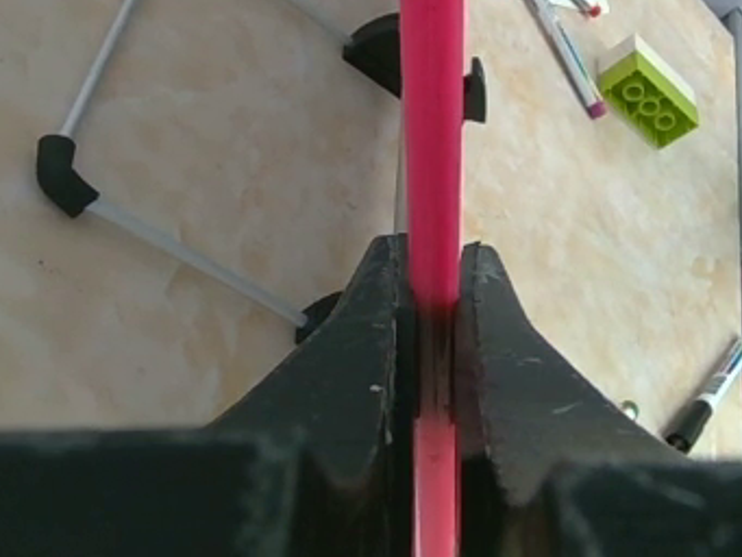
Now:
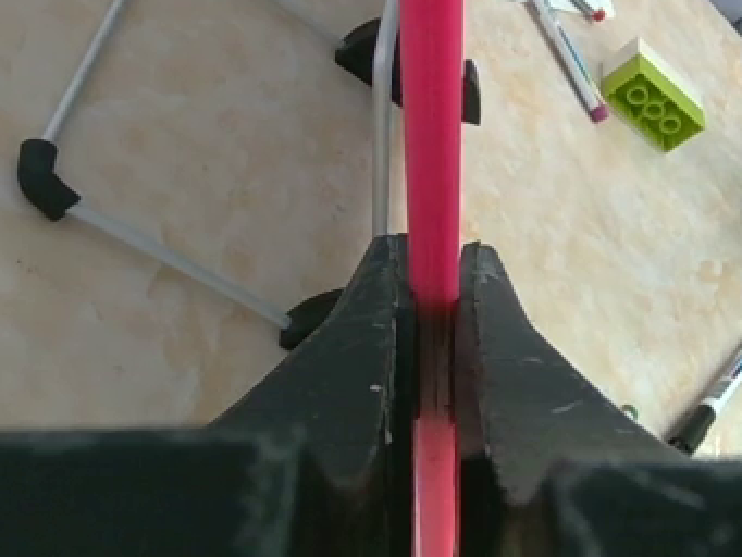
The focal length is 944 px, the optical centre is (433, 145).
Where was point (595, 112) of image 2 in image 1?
[592, 108]
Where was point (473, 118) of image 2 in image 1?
[477, 115]
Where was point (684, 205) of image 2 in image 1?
[678, 201]
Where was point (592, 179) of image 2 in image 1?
[591, 176]
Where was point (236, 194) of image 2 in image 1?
[250, 193]
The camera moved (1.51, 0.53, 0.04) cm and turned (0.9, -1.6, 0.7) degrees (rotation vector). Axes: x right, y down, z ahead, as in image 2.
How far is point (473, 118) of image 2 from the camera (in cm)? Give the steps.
In image 1: (477, 115)
Lens distortion: small
With the camera's turn undone = (477, 115) rotated by (-0.9, 1.6, -0.7) degrees = (503, 129)
Disparity in x = 503 − 473 = 30 px
Pixels from centre = 503 − 433 = 70 px
Depth = (focal length × move right − pixels from centre × move ahead) / disparity = (944 × 1.51 − 70 × 0.04) / 30 = (1425.44 − 2.8) / 30 = 1422.64 / 30 = 47.4 cm
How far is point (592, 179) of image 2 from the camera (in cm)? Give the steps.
In image 1: (591, 176)
Lens distortion: small
With the camera's turn undone = (591, 176) rotated by (-0.9, 1.6, -0.7) degrees = (619, 189)
Disparity in x = 619 − 592 = 27 px
Pixels from centre = 619 − 433 = 186 px
Depth = (focal length × move right − pixels from centre × move ahead) / disparity = (944 × 1.51 − 186 × 0.04) / 27 = (1425.44 − 7.44) / 27 = 1418 / 27 = 52.5 cm
